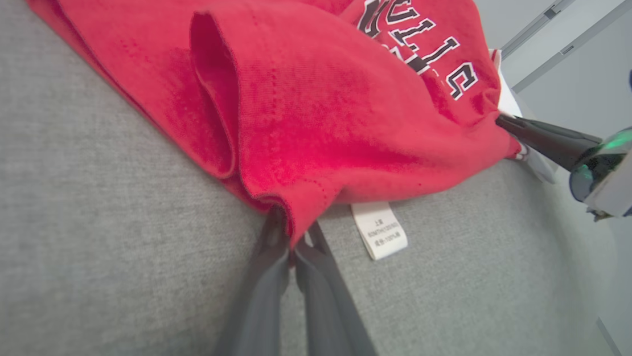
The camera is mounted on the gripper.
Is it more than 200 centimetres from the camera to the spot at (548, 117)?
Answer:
no
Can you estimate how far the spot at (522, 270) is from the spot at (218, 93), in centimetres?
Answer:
21 centimetres
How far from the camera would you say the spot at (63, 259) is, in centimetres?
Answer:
7 centimetres
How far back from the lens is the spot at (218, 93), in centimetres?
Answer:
9 centimetres
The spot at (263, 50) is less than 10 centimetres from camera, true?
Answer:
yes
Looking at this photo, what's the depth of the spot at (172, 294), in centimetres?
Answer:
8 centimetres
